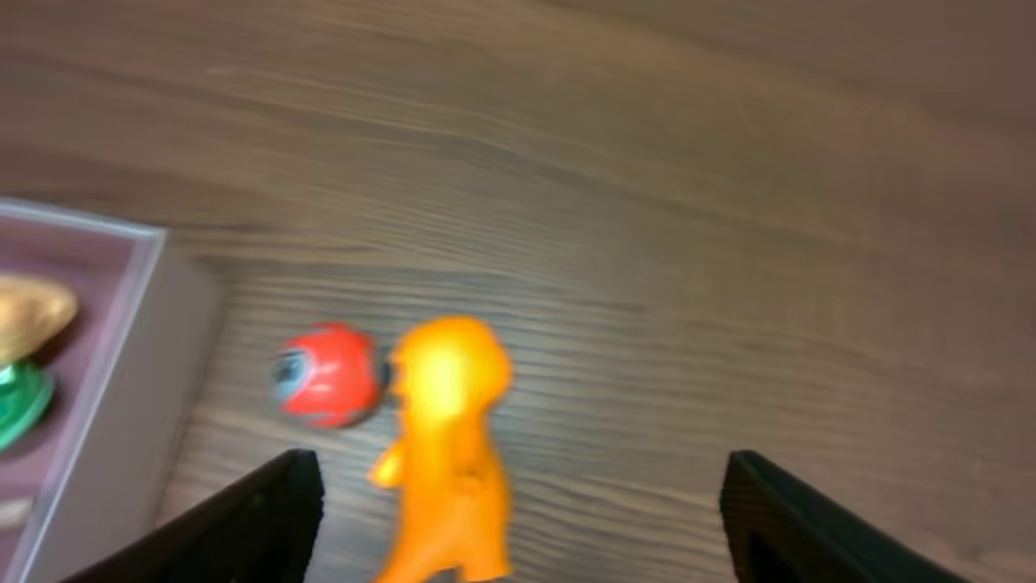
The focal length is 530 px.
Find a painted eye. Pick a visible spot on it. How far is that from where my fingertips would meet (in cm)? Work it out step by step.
Where the fingertips would meet: pixel (512, 482), depth ≈ 9.5 cm
Painted eye: pixel (293, 363), depth ≈ 27.6 cm
Forward = object depth - fingertip depth = 27.6 - 9.5 = 18.1 cm
Right of the fingertips ≈ -11.5 cm
Down from the fingertips ≈ 0.4 cm
Straight-line distance = sqrt(forward^2 + right^2 + down^2) = sqrt(18.1^2 + (-11.5)^2 + 0.4^2) = 21.4 cm
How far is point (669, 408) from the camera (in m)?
0.352
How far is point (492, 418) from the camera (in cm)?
33.4
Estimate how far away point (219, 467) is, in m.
0.304
